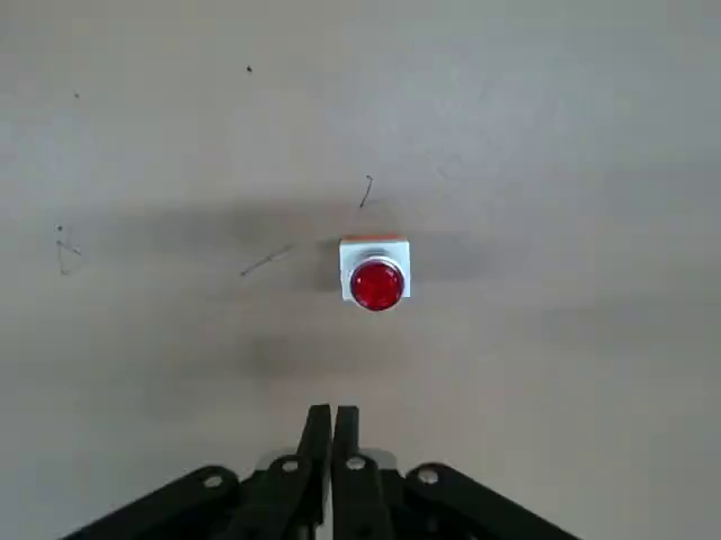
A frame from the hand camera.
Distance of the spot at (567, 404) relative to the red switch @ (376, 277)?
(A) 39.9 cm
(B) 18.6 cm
(B) 18.6 cm
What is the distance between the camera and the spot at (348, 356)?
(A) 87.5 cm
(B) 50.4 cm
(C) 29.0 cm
(C) 29.0 cm
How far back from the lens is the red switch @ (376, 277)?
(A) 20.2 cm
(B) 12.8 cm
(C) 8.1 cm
(A) 20.2 cm
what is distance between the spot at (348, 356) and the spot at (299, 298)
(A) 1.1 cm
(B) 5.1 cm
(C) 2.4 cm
(B) 5.1 cm
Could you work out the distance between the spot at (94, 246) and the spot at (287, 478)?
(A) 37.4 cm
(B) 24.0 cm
(B) 24.0 cm
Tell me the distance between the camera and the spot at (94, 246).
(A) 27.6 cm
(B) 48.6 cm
(A) 27.6 cm
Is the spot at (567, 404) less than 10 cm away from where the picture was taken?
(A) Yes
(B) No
(B) No
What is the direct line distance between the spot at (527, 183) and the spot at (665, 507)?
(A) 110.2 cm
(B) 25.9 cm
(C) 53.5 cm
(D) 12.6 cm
(B) 25.9 cm
